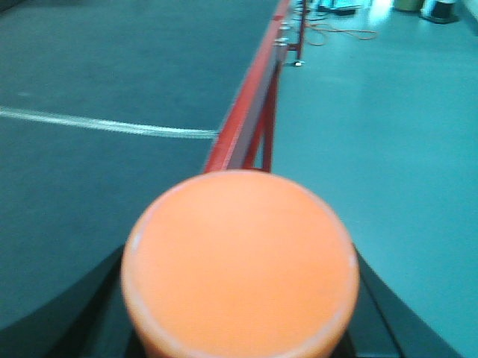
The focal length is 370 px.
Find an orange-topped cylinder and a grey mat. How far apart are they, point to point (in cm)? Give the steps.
Orange-topped cylinder: pixel (239, 257), depth ≈ 8.4 cm
Grey mat: pixel (113, 67), depth ≈ 91.8 cm
Offset across the image ≈ 38.3 cm
Depth offset = 91.8 − 8.4 = 83.4 cm
Total distance = √(offset across the image² + depth offset²) = √(38.3² + 83.4²) = 91.8 cm
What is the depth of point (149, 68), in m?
0.908
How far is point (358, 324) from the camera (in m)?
0.081
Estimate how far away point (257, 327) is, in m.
0.070
